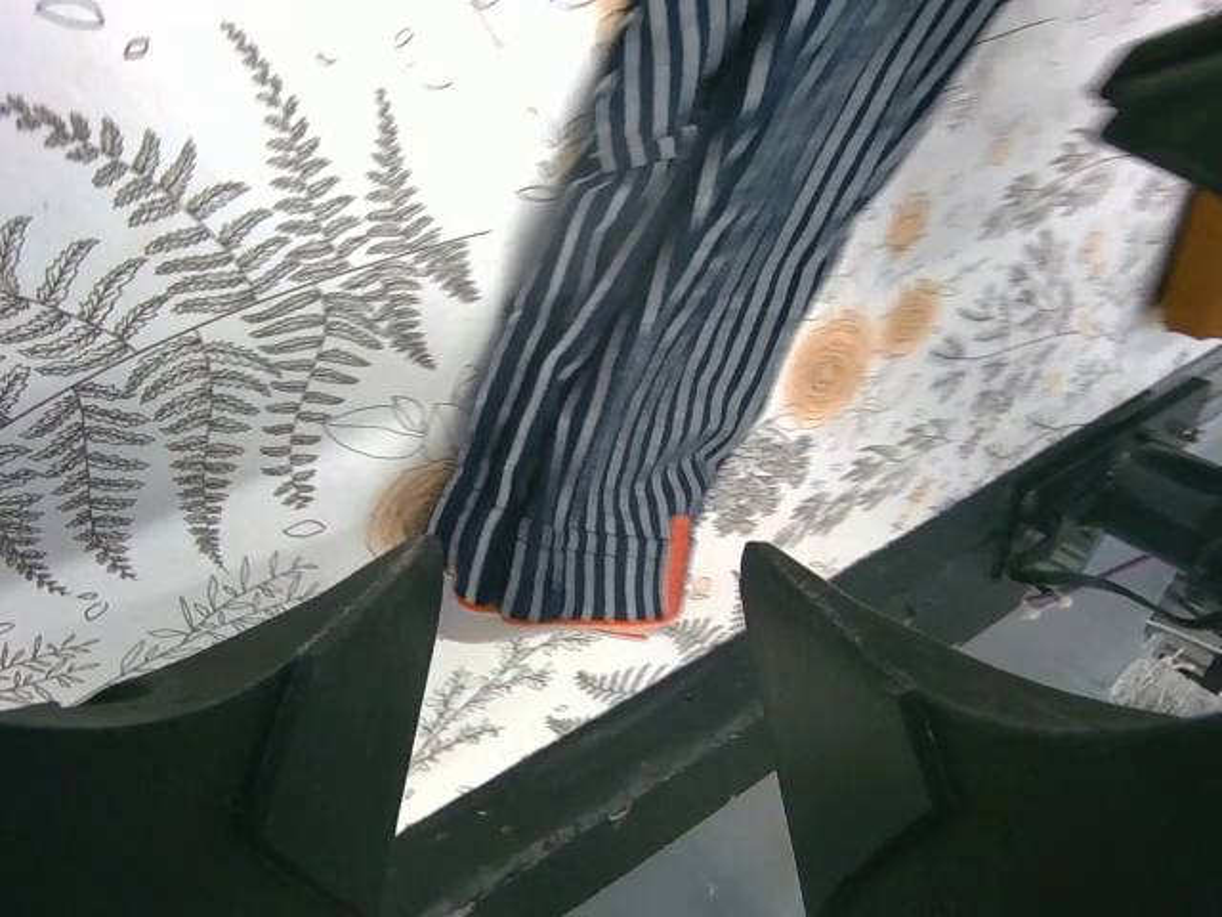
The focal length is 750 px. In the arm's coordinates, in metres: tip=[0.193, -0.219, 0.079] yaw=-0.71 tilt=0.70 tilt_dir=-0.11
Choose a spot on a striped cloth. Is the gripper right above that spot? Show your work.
Striped cloth: at (753, 119)
Spot straight below the gripper: (482, 462)
Error right in the image ~ 0.065 m
Error up in the image ~ 0.075 m
Image right, in the arm's axes = (cos(yaw), sin(yaw)) = (cos(-0.71), sin(-0.71)) = (0.758, -0.652)
Image up, in the arm's axes = (-sin(yaw), cos(yaw)) = (0.652, 0.758)
Move = error right * image right + error up * image up = 0.065 * (0.758, -0.652) + 0.075 * (0.652, 0.758) = (0.098, 0.014) m
New position = tip + move = (0.193, -0.219) + (0.098, 0.014) = (0.291, -0.205) m
Length of the move = sqrt(0.098**2 + 0.014**2) = 0.099 m
Lined up (within 0.02 m)? 0.099 >= 0.02, so no
